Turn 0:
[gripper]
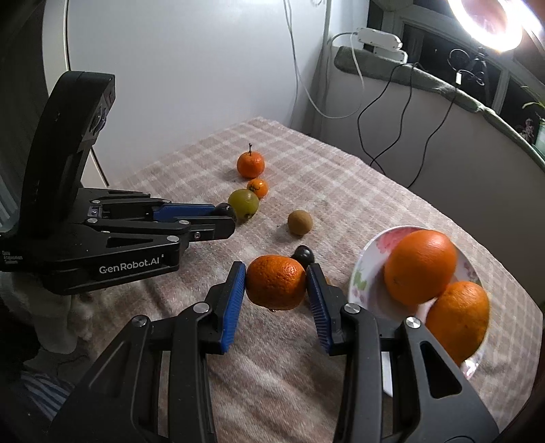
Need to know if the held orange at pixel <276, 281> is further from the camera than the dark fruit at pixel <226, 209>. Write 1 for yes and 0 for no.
0
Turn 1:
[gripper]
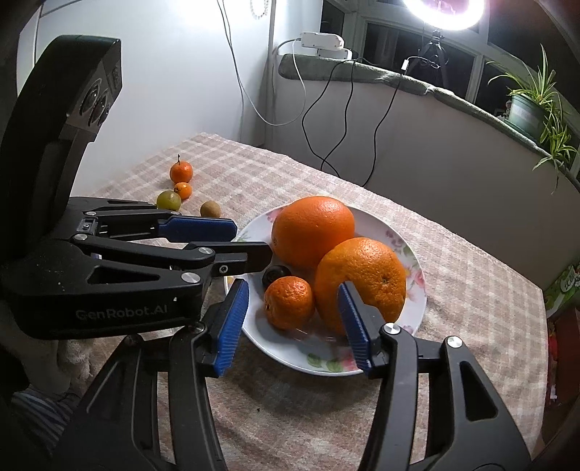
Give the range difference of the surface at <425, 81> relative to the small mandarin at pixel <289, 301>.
Roughly 29 cm.
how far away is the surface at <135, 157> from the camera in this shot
Roughly 37 cm.
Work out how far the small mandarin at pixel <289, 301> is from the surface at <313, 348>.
Roughly 4 cm.
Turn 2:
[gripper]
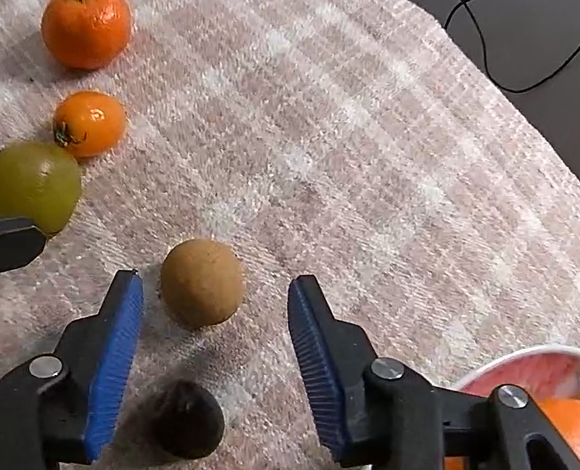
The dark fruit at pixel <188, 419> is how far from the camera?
Roughly 11 cm.
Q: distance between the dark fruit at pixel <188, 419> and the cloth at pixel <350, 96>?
Roughly 14 cm.
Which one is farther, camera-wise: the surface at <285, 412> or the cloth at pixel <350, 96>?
The cloth at pixel <350, 96>.
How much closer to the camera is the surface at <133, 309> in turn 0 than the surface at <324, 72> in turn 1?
33 cm.
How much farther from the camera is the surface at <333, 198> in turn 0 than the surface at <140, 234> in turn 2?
11 cm.
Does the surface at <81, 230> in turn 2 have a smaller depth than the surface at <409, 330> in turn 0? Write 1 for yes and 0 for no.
0
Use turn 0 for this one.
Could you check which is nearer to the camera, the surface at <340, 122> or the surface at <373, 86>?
The surface at <373, 86>.
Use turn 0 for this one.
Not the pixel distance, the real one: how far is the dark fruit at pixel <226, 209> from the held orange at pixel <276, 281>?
Roughly 9 cm.
